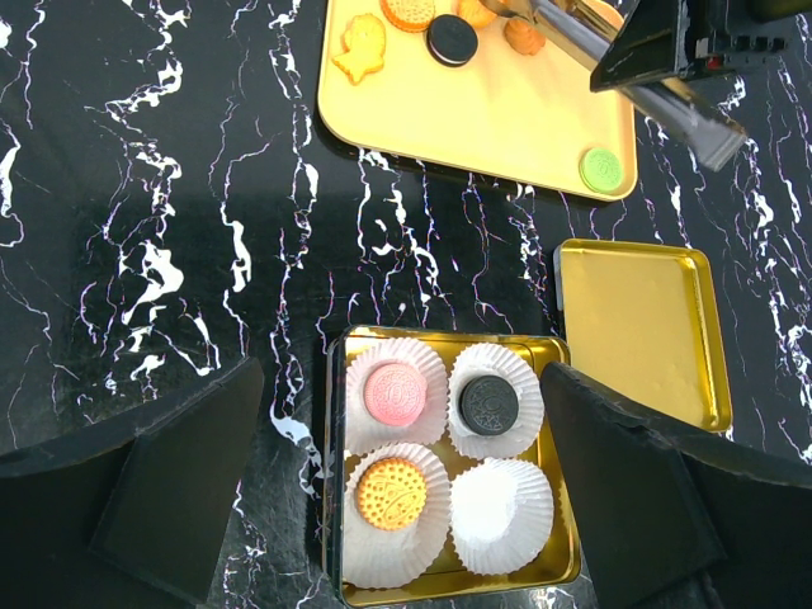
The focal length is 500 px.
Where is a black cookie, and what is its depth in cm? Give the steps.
Position in the image: (489, 402)
Edge pixels: (459, 406), (518, 406)
Size in pixels = 518 - 459 = 59 px
Actual size ~ 4.7 cm
Depth = focal length * actual size / size in pixels = 500 * 4.7 / 59 = 39.8 cm
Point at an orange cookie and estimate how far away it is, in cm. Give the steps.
Position in the image: (393, 482)
Edge pixels: (391, 458), (391, 529)
Size in pixels = 529 - 458 = 71 px
Actual size ~ 4.8 cm
Depth = focal length * actual size / size in pixels = 500 * 4.8 / 71 = 33.8 cm
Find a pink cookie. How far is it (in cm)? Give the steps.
Position in the image: (396, 386)
Edge pixels: (364, 395), (425, 395)
Size in pixels = 425 - 364 = 61 px
Actual size ~ 4.4 cm
Depth = focal length * actual size / size in pixels = 500 * 4.4 / 61 = 36.1 cm
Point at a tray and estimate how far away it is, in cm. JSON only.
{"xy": [509, 114], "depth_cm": 45.2}
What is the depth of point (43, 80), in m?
0.335
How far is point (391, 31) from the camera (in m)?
0.427
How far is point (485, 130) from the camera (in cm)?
44.0
